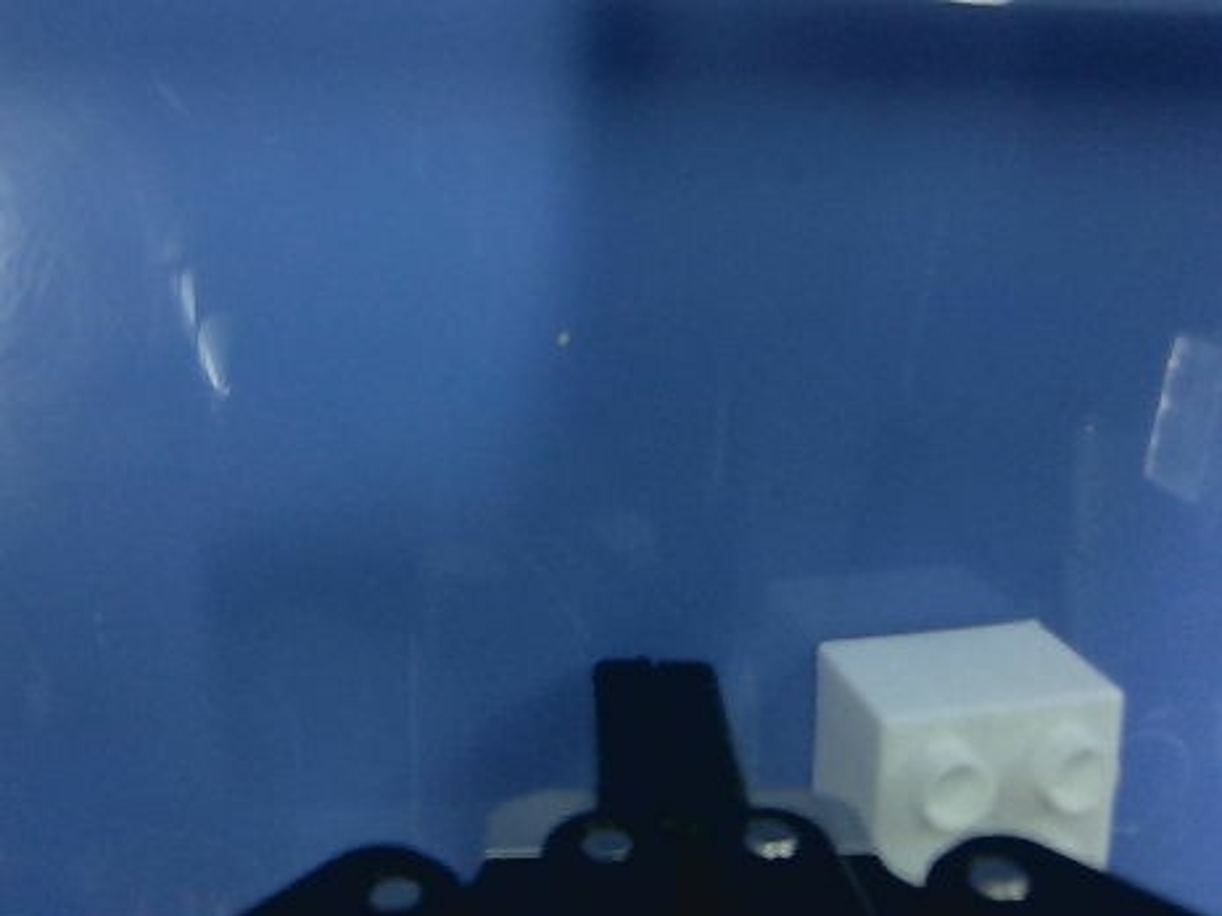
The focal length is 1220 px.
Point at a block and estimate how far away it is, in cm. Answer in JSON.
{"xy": [956, 732], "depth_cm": 14.5}
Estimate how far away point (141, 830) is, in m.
0.15
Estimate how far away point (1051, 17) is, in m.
0.15
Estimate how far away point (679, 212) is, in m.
0.15
